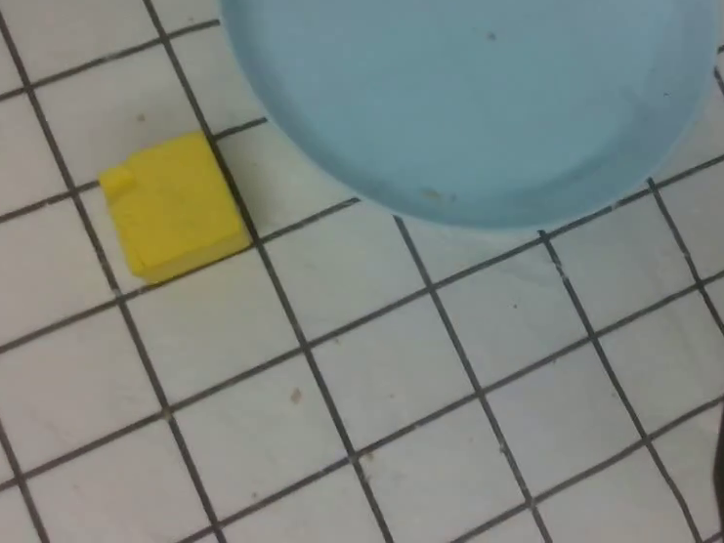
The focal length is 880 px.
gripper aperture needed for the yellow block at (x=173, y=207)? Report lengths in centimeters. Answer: Around 3.6cm across.
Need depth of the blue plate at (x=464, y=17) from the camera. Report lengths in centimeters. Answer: The camera is 34.8cm from the blue plate at (x=464, y=17).
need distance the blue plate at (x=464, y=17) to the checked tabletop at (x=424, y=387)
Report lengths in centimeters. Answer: ~14.4cm
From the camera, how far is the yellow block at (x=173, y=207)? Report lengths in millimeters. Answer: Maybe 275mm.
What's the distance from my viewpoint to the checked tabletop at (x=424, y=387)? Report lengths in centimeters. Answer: Maybe 31.2cm.
